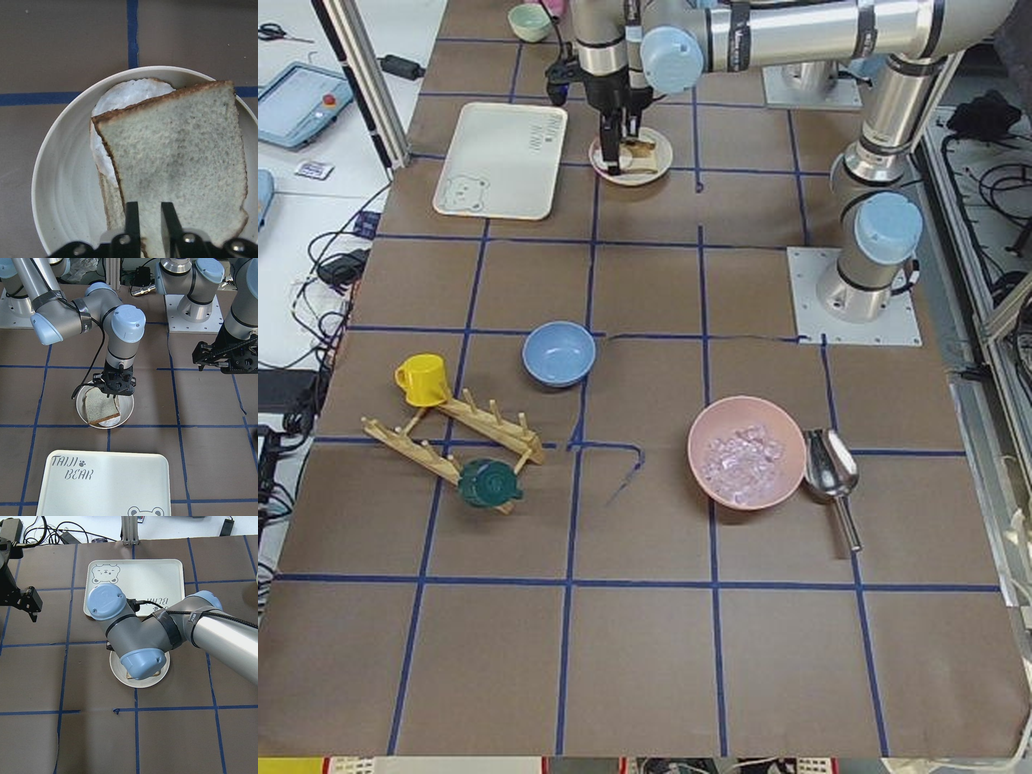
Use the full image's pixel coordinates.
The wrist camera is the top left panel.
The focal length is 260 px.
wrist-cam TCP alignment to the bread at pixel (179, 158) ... right: 23 millimetres and up: 31 millimetres
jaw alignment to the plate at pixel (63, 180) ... left: 67 millimetres and up: 7 millimetres
